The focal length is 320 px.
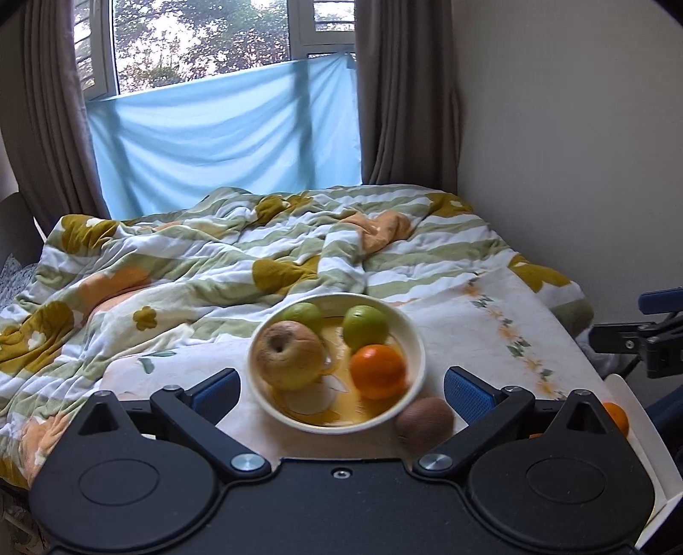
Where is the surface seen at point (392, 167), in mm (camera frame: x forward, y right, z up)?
(1326, 221, 589)

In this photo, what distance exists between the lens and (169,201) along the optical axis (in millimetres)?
1312

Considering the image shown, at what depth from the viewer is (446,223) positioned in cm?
95.9

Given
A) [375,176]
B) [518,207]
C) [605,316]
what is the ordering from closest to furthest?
[605,316] < [518,207] < [375,176]

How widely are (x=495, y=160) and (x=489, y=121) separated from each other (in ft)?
0.502

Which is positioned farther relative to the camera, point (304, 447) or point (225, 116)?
point (225, 116)

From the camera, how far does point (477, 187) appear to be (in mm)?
1167

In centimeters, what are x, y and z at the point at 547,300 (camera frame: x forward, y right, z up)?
(55.2, 41.8, -0.3)

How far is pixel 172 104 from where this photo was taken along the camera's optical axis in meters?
1.056

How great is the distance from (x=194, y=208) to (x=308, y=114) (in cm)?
65.2

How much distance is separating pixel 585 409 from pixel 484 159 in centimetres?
124.7

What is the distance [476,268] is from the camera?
2.602 ft

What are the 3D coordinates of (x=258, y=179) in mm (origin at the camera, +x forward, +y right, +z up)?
(1372, -390, 558)

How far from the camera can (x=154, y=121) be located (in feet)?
3.521

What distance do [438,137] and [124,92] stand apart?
146.1 centimetres

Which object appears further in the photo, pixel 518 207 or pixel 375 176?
pixel 375 176

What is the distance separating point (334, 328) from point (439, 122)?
4.019 ft

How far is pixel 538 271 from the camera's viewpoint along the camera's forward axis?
604 mm

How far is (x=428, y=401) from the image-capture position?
27.2cm

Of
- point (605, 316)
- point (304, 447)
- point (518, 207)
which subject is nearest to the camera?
point (304, 447)

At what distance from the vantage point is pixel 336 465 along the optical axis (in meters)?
0.062

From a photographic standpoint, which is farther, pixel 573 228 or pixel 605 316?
pixel 573 228

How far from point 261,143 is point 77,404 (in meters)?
1.244
